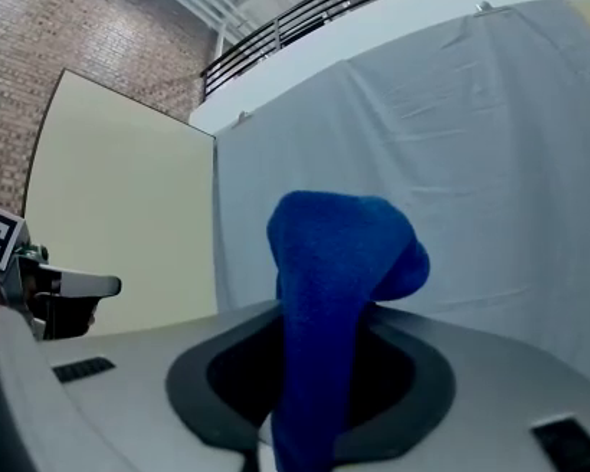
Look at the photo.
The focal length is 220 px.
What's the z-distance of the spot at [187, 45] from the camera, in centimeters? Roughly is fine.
257
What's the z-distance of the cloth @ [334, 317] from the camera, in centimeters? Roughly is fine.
8
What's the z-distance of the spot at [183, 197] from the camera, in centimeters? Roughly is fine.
106
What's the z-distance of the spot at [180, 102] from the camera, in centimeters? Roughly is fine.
263
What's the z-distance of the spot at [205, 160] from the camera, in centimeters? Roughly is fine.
117
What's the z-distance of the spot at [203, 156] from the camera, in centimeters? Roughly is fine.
116
